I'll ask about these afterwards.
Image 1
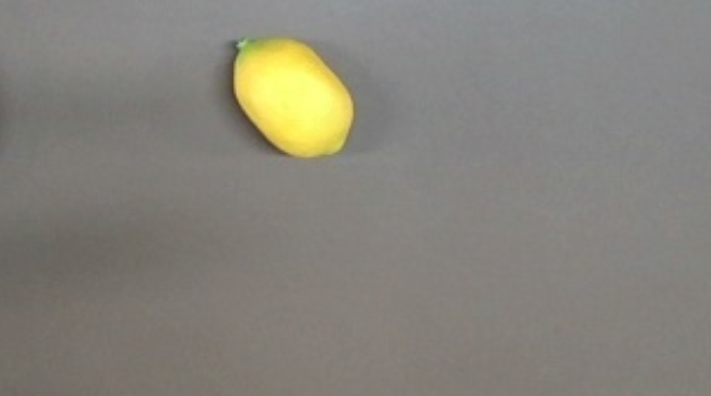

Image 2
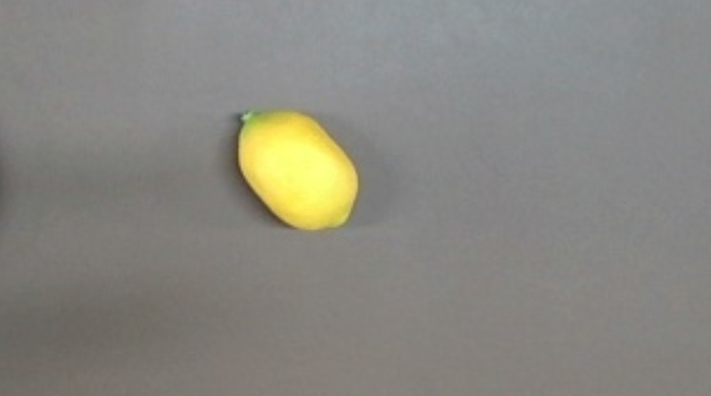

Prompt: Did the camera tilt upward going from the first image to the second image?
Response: Yes

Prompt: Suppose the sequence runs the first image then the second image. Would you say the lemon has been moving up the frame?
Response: No

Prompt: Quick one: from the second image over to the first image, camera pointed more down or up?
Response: Down

